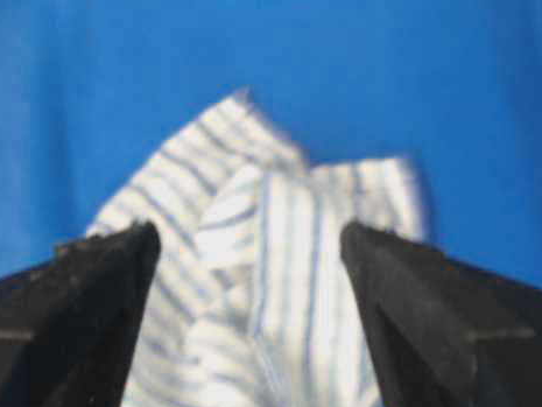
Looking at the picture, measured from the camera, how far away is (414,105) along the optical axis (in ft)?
1.421

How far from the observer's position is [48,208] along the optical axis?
1.346 feet

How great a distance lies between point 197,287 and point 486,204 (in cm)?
16.5

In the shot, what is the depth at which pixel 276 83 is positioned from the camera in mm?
433

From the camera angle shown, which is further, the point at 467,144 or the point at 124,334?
the point at 467,144

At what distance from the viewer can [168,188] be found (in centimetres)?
41.4

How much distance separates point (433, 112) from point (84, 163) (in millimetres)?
198

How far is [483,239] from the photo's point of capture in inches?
16.45

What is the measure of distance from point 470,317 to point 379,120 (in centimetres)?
34.7

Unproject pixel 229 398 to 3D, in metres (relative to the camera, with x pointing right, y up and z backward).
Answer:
(-0.021, -0.098, -0.381)

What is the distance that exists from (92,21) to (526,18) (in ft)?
0.829

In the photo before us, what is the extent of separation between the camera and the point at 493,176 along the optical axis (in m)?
0.426

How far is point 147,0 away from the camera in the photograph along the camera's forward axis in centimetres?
44.0

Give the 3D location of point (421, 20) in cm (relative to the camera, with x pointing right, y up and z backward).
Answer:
(8.7, 10.7, -44.4)

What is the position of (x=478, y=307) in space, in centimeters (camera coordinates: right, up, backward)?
(2.6, -1.3, -9.4)

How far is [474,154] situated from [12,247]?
0.853ft

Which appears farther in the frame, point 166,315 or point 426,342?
point 166,315

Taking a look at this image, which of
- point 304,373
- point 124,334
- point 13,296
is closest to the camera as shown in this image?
point 13,296

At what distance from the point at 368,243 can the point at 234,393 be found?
0.260 meters

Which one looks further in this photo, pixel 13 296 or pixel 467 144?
pixel 467 144

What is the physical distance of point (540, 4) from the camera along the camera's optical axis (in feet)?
1.475

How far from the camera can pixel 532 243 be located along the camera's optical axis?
419mm

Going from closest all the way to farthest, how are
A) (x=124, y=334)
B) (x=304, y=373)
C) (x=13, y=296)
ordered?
(x=13, y=296) → (x=124, y=334) → (x=304, y=373)
